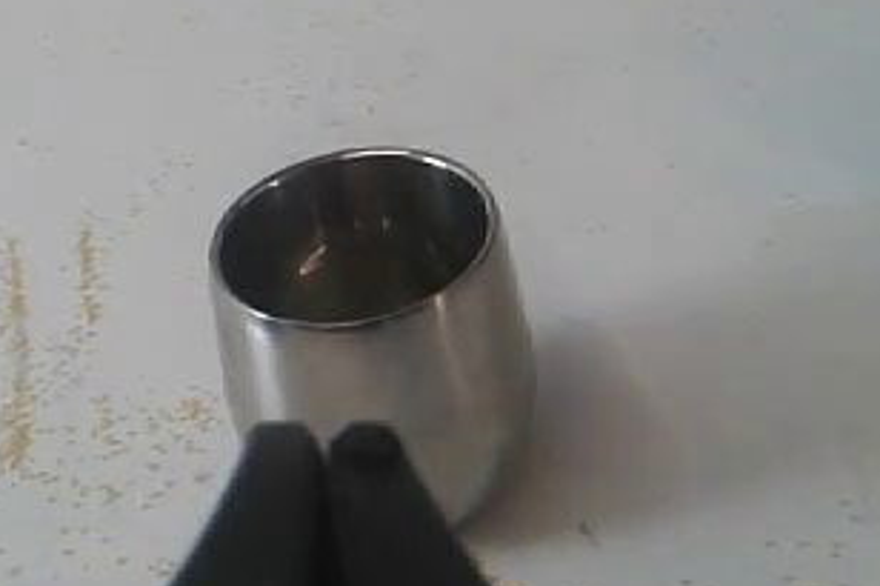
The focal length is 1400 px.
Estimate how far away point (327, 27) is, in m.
0.56
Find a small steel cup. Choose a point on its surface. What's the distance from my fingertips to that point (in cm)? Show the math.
Where the fingertips would meet: at (324, 527), depth ~ 12.0 cm
Small steel cup: at (324, 241), depth ~ 34.6 cm
Ahead = object depth - fingertip depth = 34.6 - 12.0 = 22.6 cm
Right of the fingertips ~ 0.3 cm
Down from the fingertips ~ -1.0 cm
Straight-line distance = sqrt(ahead**2 + right**2 + down**2) = sqrt(22.6**2 + 0.3**2 + (-1.0)**2) = 22.6 cm
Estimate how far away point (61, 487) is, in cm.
36.9
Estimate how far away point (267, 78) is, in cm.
53.4
